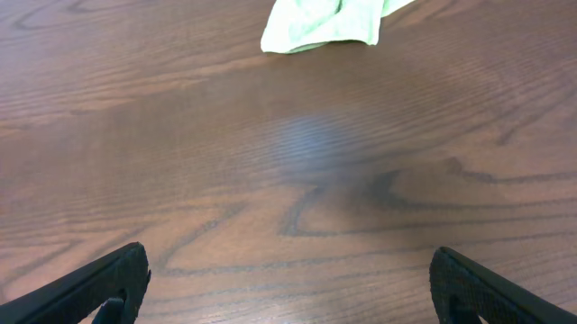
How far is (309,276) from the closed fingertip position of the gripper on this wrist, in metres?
0.19

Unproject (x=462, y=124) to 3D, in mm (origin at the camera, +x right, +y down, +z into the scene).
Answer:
(180, -37, 296)

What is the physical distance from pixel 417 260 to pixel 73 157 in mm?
416

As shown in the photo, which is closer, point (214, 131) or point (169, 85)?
point (214, 131)

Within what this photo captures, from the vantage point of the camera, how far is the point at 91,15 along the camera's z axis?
19.17 inches

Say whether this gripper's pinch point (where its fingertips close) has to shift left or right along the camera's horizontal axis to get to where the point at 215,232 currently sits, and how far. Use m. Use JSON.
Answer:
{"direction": "left", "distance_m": 0.072}

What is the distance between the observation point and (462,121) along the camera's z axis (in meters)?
0.30

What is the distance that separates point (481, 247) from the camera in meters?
0.25

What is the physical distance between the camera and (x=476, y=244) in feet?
0.82

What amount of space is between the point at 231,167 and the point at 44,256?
0.23m

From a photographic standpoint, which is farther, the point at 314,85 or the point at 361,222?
the point at 314,85

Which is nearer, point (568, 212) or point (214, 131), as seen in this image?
point (568, 212)

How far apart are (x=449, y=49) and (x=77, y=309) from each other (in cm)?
39.2

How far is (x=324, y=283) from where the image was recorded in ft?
0.86

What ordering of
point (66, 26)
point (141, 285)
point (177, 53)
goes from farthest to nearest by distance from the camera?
point (66, 26), point (177, 53), point (141, 285)

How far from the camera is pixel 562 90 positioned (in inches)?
11.45

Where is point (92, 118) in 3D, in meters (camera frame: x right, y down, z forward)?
(-0.262, -0.057, 0.393)

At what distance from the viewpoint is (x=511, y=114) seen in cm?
29.1

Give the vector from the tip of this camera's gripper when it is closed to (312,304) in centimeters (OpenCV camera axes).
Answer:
(2.4, 9.2, 16.1)

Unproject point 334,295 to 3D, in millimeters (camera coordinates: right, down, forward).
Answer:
(42, 119, 256)

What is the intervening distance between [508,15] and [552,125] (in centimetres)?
14.7

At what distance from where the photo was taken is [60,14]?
505 mm

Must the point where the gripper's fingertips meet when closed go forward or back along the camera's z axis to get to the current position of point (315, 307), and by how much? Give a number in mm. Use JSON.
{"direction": "forward", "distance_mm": 160}

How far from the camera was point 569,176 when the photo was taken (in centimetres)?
25.9

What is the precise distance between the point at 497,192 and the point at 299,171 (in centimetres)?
18.4

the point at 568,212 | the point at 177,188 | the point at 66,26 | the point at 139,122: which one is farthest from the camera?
the point at 66,26

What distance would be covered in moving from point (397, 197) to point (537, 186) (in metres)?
0.12
